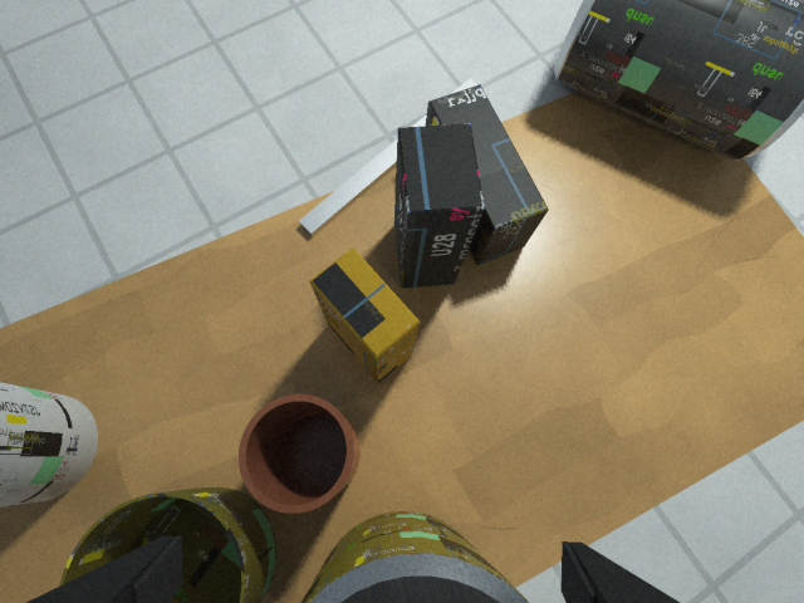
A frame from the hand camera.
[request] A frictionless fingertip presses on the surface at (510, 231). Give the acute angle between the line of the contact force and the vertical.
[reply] 90 degrees
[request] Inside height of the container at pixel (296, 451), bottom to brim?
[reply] 2 inches
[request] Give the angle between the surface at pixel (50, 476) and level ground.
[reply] 90 degrees
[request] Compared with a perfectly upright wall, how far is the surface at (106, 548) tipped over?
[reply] 1 degree
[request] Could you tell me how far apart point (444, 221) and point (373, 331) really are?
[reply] 2 inches
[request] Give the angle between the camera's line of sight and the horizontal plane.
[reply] 73 degrees
